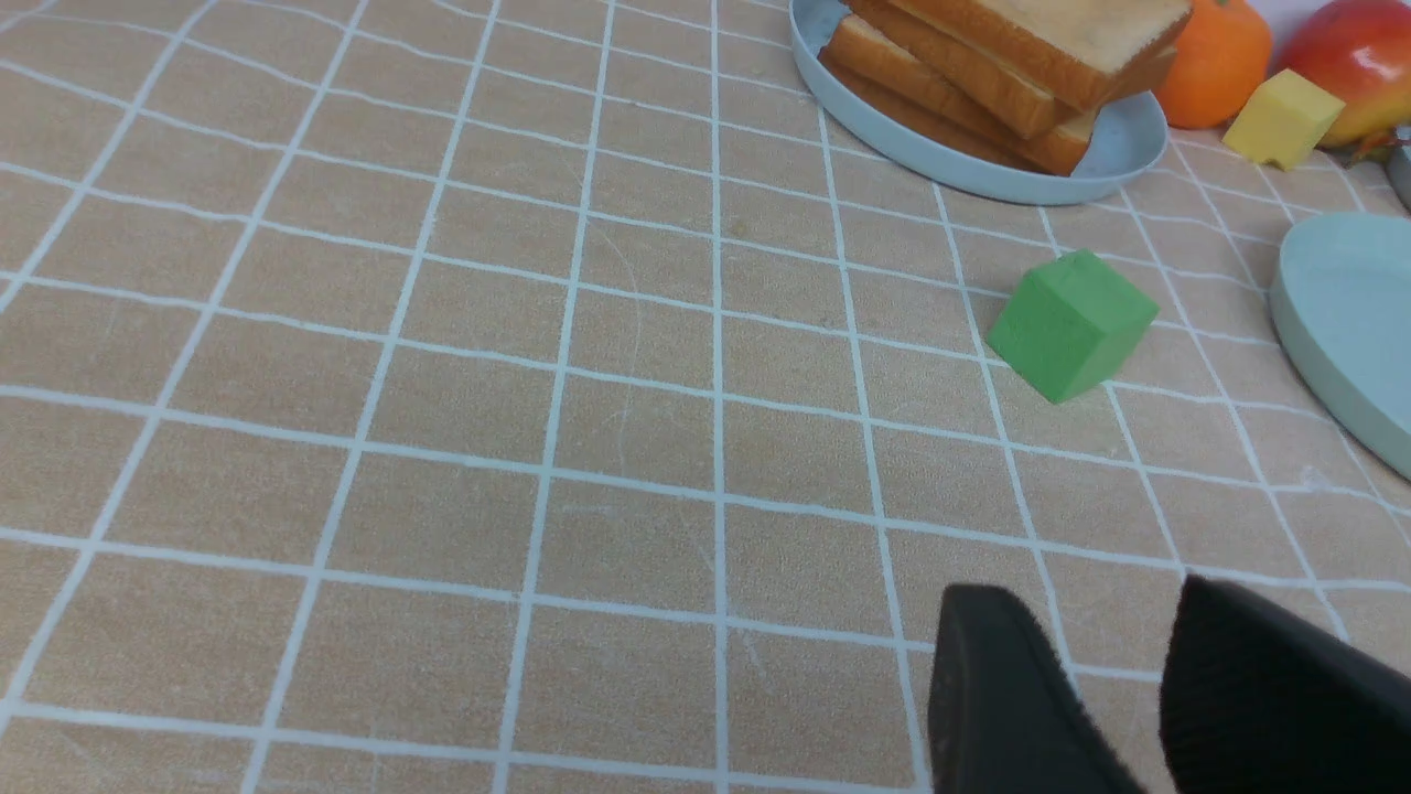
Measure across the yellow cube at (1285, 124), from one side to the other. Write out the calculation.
True size: about 3.8 cm
Edges: (1249, 100), (1315, 144)
Size in the image = sqrt((1315 - 1249)^2 + (144 - 100)^2) = 79 px
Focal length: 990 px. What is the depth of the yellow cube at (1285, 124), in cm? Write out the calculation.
Depth = focal length * true size / size in the image = 990 * 3.8 / 79 = 47.6 cm
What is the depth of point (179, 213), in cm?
28.7
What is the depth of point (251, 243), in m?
0.286
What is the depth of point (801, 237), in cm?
35.9
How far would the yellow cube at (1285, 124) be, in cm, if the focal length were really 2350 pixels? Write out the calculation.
Depth = focal length * true size / size in the image = 2350 * 3.8 / 79 = 113.0 cm
